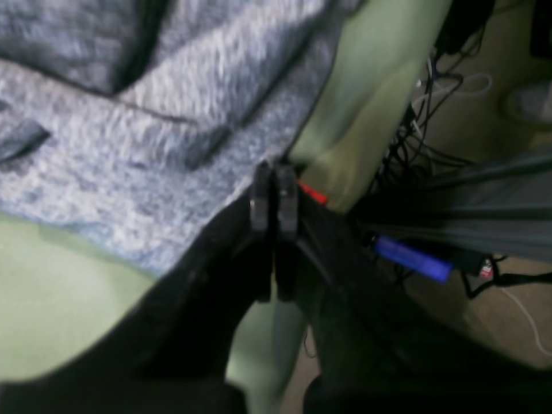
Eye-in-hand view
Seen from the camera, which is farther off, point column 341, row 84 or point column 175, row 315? point column 341, row 84
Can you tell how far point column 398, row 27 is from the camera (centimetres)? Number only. 13.1
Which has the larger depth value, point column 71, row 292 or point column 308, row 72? point column 71, row 292
